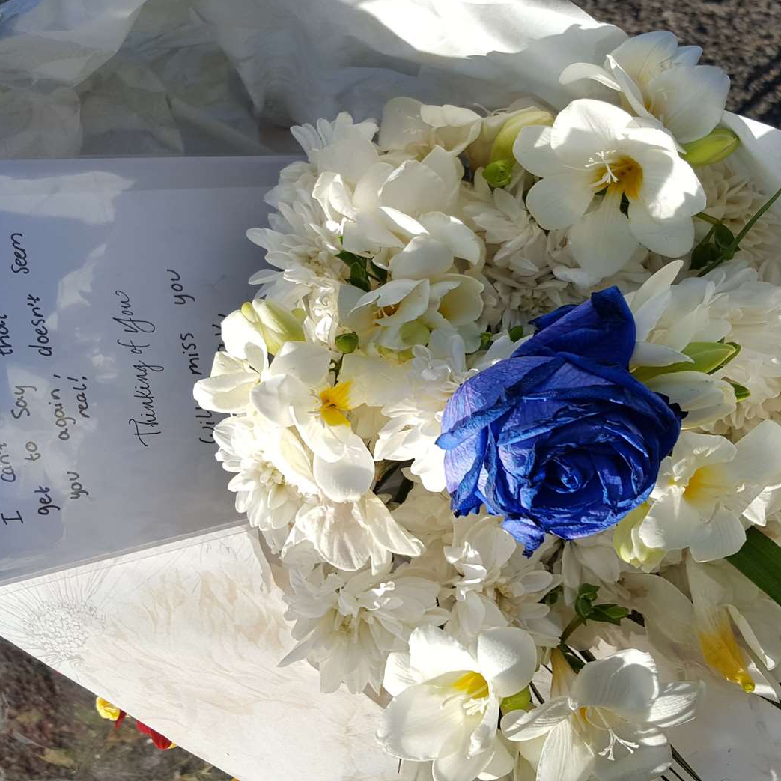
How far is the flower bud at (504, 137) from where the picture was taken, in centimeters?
34.7 cm
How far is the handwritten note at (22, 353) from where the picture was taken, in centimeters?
34.6 cm
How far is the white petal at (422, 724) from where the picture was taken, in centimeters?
30.6 cm
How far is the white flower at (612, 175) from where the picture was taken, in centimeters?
32.4 cm
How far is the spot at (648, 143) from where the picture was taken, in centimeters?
31.7 cm
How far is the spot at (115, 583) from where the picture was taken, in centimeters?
44.9 cm
